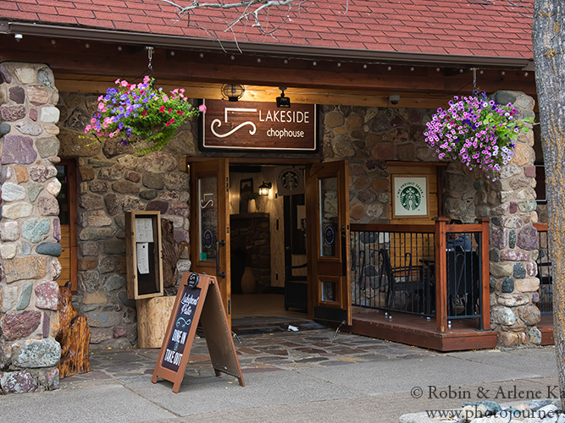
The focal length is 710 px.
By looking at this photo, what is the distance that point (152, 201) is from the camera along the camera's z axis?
26.2 feet

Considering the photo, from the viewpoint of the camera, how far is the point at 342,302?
27.2ft

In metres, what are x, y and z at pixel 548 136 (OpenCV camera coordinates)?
(1.63, -0.46, 4.33)

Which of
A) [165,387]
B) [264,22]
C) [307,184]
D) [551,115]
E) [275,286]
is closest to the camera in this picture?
[551,115]

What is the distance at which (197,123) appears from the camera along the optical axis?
320 inches

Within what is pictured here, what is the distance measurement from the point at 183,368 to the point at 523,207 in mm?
3908

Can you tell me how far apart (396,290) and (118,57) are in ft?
14.1

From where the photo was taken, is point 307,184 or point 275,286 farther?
point 275,286

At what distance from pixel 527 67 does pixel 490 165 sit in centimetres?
112

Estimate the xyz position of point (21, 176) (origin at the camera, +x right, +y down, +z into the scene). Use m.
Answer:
(-2.08, -0.28, 5.71)

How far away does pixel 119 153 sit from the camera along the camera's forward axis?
25.5 feet

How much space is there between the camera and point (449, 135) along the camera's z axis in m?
6.50

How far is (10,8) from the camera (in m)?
5.60

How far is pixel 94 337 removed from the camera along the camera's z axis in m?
7.57

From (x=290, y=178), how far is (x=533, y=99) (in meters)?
3.66

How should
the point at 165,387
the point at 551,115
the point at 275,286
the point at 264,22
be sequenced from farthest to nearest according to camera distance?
1. the point at 275,286
2. the point at 264,22
3. the point at 165,387
4. the point at 551,115

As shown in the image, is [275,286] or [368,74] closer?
[368,74]

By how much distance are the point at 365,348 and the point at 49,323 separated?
322 centimetres

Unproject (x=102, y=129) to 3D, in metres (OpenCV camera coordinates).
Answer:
(-1.45, -0.66, 5.75)

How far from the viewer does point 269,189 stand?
41.2 feet

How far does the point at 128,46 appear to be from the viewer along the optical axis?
6.24m

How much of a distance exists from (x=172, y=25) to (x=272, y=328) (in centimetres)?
397

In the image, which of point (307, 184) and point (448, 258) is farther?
point (307, 184)
